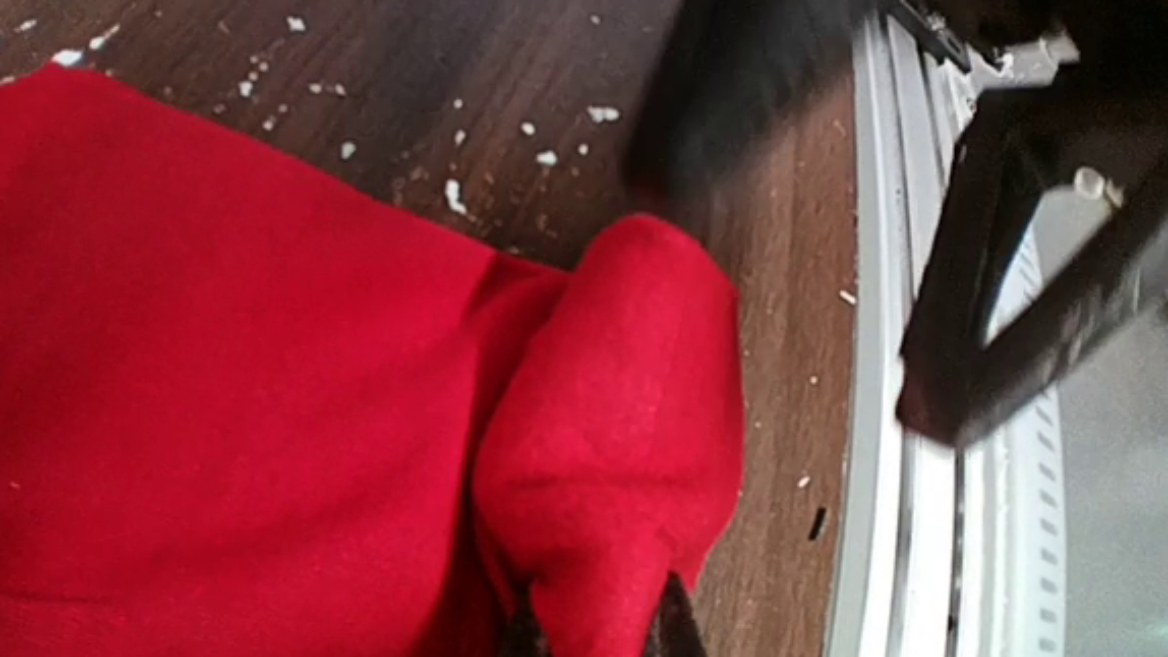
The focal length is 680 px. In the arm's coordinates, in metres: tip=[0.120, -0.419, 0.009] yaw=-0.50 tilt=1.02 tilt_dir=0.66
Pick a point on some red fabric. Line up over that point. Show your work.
Red fabric: pixel (261, 430)
Where the gripper would land: (559, 597)
Gap right in the picture ≈ -0.050 m
Gap up in the picture ≈ 0.019 m
Picture right, in the arm's axes = (cos(yaw), sin(yaw)) = (cos(-0.50), sin(-0.50)) = (0.878, -0.479)
Picture up, in the arm's axes = (-sin(yaw), cos(yaw)) = (0.479, 0.878)
Move = gap right · picture right + gap up · picture up = -0.050 · (0.878, -0.479) + 0.019 · (0.479, 0.878) = (-0.035, 0.041) m
New position = tip + move = (0.120, -0.419) + (-0.035, 0.041) = (0.085, -0.378) m
Distance to move = √((-0.035)² + 0.041²) = 0.054 m
Lined up before the move (within 0.02 m)? 0.054 ≥ 0.02, so no
